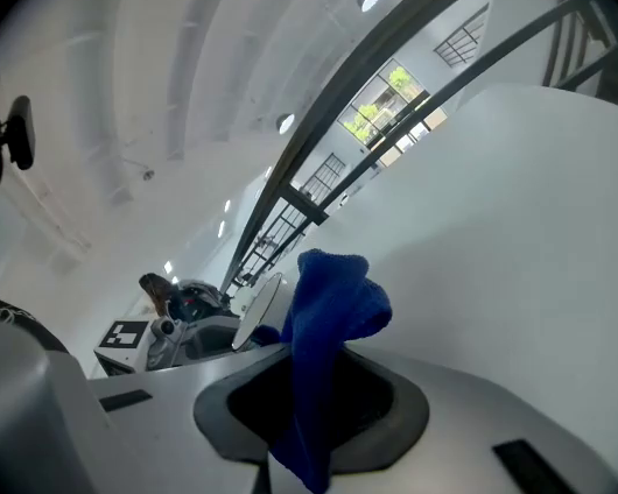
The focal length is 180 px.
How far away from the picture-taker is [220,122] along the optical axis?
399.0 cm

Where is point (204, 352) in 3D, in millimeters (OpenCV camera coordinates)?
(-142, 139, 195)

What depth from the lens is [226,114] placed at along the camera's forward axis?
392.2 cm

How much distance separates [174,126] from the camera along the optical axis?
300.5 centimetres

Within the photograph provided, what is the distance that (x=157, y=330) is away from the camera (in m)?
0.17

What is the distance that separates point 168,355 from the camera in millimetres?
155

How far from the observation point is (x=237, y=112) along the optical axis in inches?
162.12

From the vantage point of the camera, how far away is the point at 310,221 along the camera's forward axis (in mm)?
794

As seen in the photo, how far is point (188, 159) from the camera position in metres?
3.93

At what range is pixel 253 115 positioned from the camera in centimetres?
462.3
